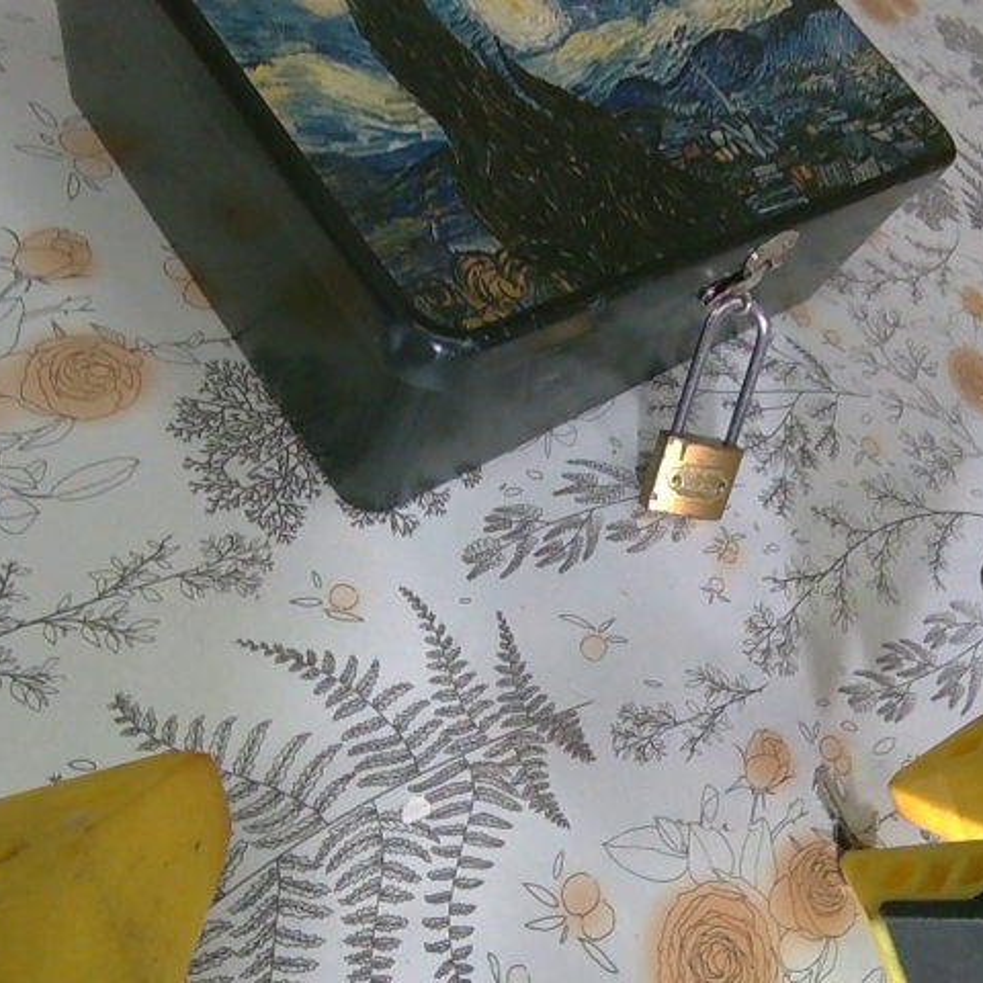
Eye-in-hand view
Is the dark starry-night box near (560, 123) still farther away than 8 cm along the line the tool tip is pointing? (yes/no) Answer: yes
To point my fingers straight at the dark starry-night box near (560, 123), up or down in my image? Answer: up
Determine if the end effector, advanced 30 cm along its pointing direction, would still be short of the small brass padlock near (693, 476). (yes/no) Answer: no
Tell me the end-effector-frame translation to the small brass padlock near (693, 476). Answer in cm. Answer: 2.5 cm right, 3.7 cm down and 16.7 cm forward
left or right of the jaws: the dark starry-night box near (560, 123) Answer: left
